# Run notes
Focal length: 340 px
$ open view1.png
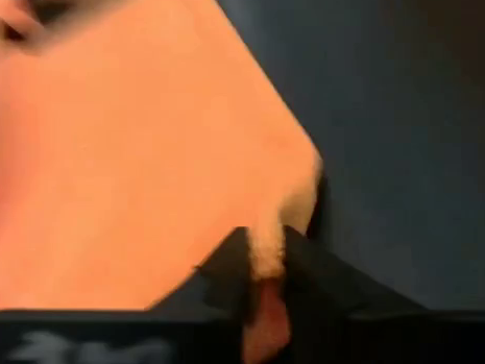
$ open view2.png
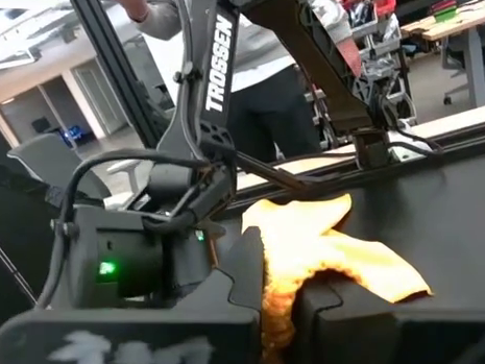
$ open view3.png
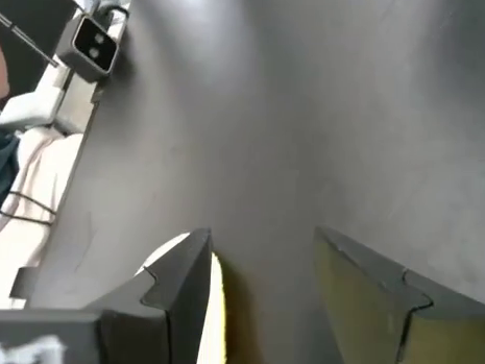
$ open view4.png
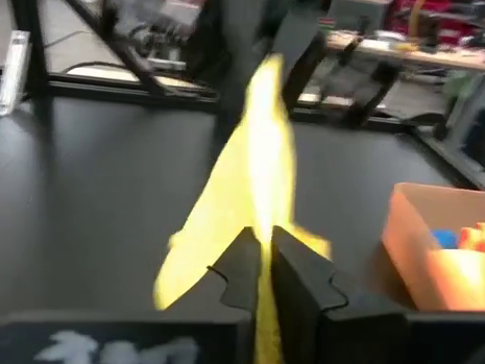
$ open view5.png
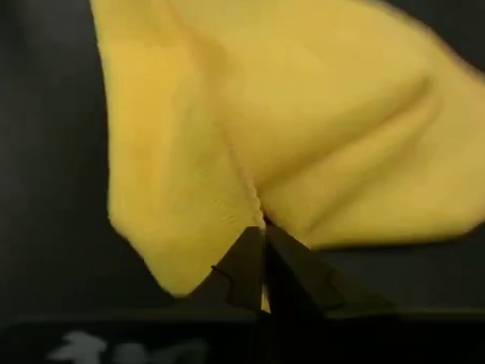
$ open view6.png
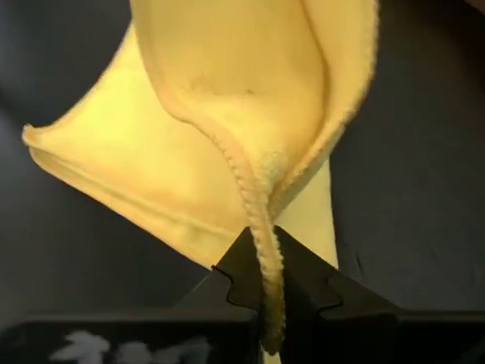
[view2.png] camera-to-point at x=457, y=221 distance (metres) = 0.42
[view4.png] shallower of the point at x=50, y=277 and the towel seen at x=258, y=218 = towel seen at x=258, y=218
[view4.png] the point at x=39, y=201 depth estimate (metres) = 0.36
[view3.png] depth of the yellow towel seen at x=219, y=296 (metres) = 0.17
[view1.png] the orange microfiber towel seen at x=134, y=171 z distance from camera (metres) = 0.18
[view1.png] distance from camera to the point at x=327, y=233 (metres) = 0.12
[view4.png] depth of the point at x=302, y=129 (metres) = 0.63
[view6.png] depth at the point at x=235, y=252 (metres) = 0.08
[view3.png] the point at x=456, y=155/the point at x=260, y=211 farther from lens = point at x=260, y=211
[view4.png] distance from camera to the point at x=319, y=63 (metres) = 0.21
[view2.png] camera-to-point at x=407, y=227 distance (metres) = 0.44
